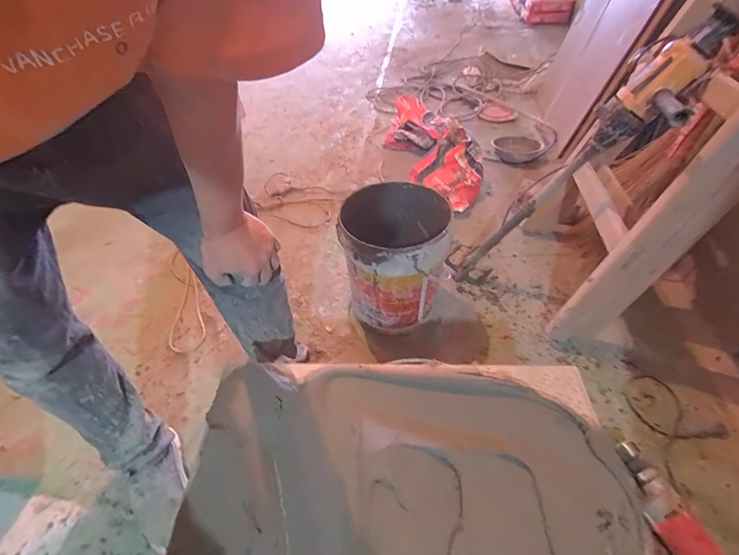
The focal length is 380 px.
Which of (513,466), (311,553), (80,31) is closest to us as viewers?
(80,31)

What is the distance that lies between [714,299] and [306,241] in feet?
4.17

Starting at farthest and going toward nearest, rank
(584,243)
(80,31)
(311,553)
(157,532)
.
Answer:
(584,243) > (157,532) > (311,553) > (80,31)

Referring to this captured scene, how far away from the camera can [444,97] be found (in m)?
2.17

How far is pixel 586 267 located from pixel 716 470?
2.111 feet

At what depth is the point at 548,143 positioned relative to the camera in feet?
5.67

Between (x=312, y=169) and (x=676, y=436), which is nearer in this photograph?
(x=676, y=436)

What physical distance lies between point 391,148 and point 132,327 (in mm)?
1271

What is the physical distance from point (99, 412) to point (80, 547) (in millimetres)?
321

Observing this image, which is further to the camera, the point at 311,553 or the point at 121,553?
the point at 121,553

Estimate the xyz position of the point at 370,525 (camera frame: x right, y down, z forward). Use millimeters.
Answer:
(2, 316, 482)

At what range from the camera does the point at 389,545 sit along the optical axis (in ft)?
1.53

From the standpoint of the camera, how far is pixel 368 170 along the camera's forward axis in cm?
175.8

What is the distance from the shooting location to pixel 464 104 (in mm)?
2084

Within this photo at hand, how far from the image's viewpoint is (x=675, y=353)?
1.06m

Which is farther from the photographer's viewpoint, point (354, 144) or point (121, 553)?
point (354, 144)

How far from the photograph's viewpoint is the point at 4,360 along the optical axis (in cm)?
55.5

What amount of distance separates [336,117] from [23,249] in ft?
5.84

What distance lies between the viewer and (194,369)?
105.8 cm

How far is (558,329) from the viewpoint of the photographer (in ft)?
3.55

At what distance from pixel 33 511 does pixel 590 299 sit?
1.42 m

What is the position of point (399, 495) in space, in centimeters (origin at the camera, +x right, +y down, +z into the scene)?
(4.0, 28.6, 49.8)

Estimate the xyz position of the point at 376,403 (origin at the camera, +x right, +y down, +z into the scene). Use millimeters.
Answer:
(11, 193, 582)
